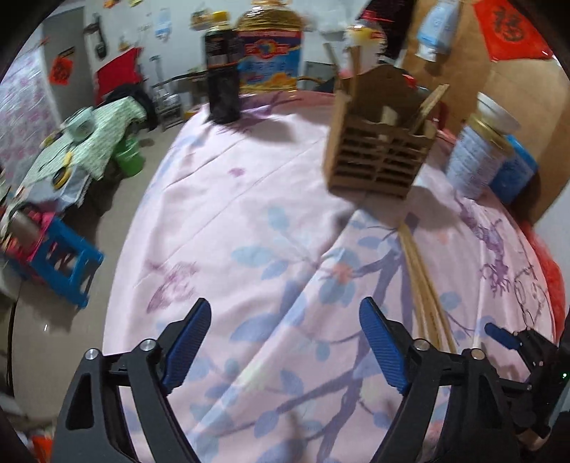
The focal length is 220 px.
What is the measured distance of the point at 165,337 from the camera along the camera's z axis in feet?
0.248

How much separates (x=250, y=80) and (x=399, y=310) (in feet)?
1.789

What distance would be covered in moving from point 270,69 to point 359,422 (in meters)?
0.633

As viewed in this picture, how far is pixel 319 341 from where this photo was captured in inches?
7.95

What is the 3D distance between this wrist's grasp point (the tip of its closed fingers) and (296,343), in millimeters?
95

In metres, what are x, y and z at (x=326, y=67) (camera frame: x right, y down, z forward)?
(0.452, -1.949, 1.829)

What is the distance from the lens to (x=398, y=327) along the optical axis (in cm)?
8.3

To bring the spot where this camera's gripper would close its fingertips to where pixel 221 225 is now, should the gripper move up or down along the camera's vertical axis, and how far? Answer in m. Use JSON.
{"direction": "up", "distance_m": 0.056}

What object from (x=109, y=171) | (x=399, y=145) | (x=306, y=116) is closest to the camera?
(x=399, y=145)

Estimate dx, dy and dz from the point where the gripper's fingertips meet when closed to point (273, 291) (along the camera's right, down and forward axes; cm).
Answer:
(-1.4, 1.7, 9.7)

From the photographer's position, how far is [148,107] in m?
1.584

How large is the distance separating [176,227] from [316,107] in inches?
17.63

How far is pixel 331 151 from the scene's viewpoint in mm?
287

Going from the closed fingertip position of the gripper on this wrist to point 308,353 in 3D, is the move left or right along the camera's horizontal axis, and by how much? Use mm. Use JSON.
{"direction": "right", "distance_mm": 22}

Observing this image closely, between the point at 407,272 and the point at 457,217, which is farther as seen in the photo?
the point at 457,217

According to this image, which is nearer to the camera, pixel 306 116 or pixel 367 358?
pixel 367 358

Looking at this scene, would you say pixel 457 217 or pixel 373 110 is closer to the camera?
pixel 373 110

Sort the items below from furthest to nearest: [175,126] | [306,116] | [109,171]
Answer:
1. [175,126]
2. [109,171]
3. [306,116]

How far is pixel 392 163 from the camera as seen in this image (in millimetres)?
275

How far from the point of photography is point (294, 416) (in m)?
0.158

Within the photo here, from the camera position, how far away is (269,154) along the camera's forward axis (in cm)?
36.0

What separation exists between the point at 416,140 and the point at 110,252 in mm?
1500

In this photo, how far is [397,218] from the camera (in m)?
0.303

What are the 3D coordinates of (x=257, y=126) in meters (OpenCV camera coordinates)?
(-0.061, -0.247, 0.418)

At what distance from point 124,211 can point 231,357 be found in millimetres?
1504

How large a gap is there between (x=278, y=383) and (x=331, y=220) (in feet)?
0.687

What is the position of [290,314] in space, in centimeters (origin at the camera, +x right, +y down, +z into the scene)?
(0.4, 7.4, 21.6)
